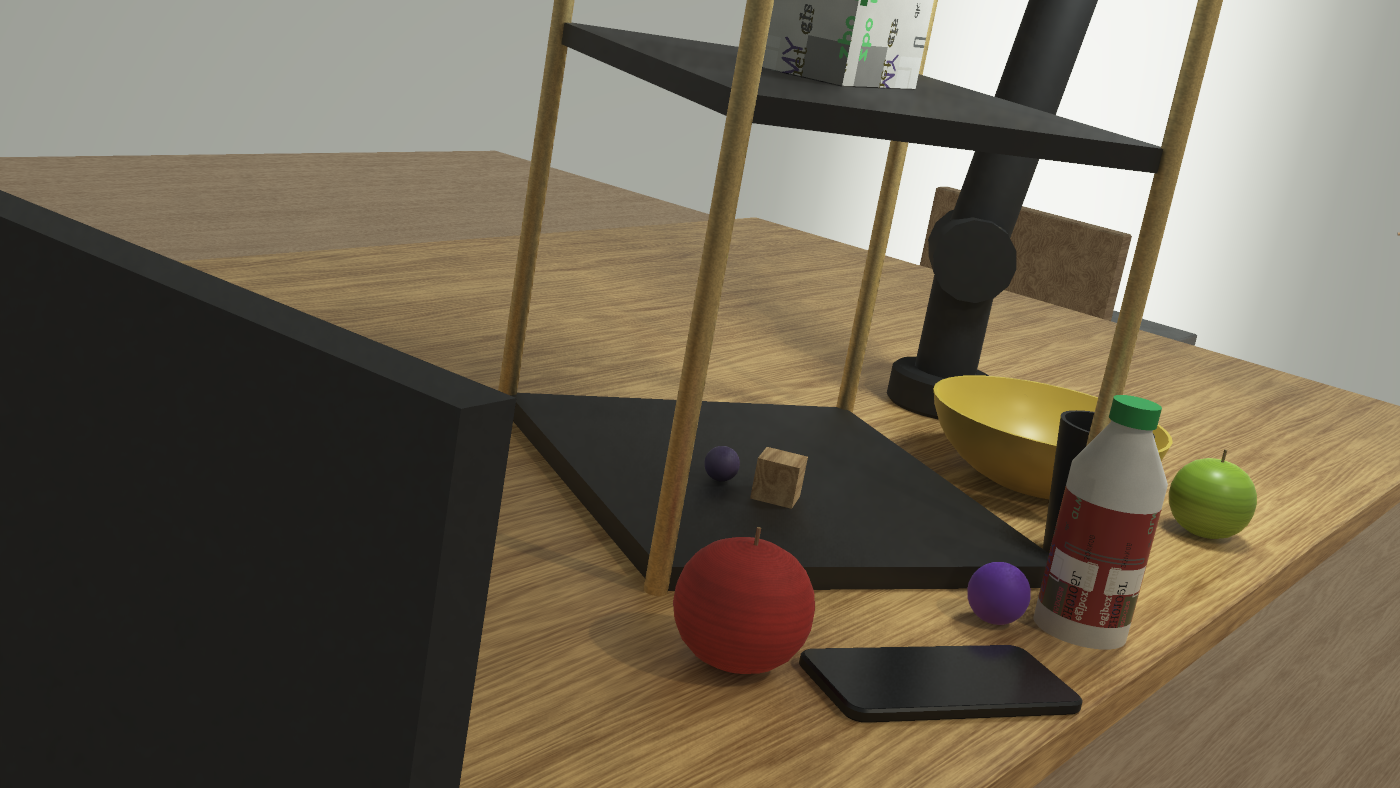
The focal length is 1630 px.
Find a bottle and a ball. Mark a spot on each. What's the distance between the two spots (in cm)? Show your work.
Bottle: at (1105, 531), depth ≈ 100.6 cm
Ball: at (998, 593), depth ≈ 101.6 cm
Difference across the image ≈ 7.6 cm
Depth difference = 101.6 - 100.6 = 1.0 cm
Straight-line distance = sqrt(difference across the image^2 + depth difference^2) = sqrt(7.6^2 + 1.0^2) = 7.7 cm
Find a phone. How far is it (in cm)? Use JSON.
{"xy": [938, 683], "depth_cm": 91.8}
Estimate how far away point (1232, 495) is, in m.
1.250
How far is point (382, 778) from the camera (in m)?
0.428
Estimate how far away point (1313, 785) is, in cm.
258.3
